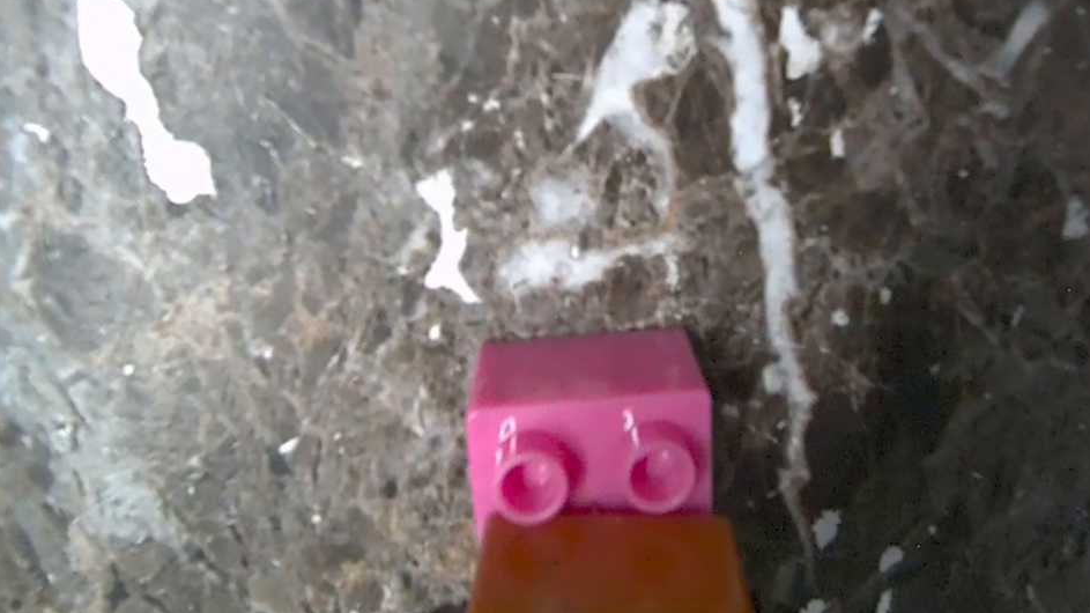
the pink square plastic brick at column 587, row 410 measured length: 3 centimeters
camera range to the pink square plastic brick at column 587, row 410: 10 centimeters
